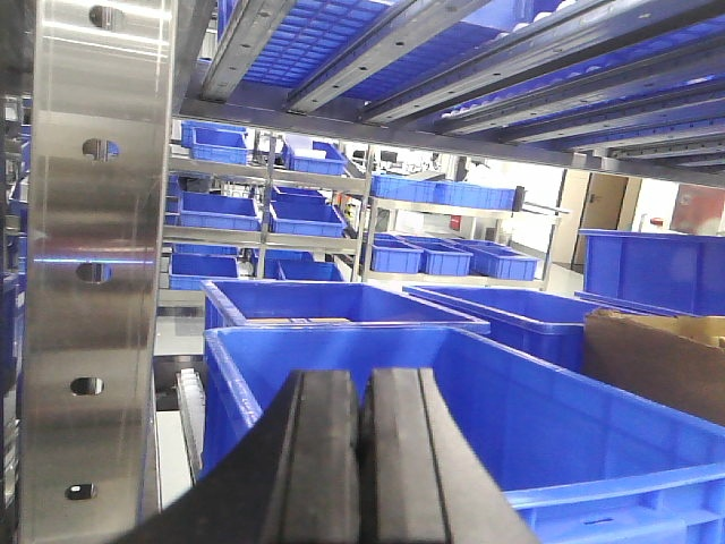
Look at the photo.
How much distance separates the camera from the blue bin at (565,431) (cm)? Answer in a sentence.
Seen from the camera, the blue bin at (565,431) lies at a depth of 54.3 cm.

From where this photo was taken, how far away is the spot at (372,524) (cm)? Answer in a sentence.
The spot at (372,524) sits 7.5 cm from the camera.

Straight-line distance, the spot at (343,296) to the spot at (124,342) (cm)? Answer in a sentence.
Going straight from the spot at (343,296) to the spot at (124,342) covers 81.7 cm.

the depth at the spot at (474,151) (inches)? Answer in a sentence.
The camera is separated from the spot at (474,151) by 45.5 in.

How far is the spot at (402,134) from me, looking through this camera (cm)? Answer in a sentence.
The distance between the lens and the spot at (402,134) is 108.9 cm.

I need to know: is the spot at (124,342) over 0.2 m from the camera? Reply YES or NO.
YES

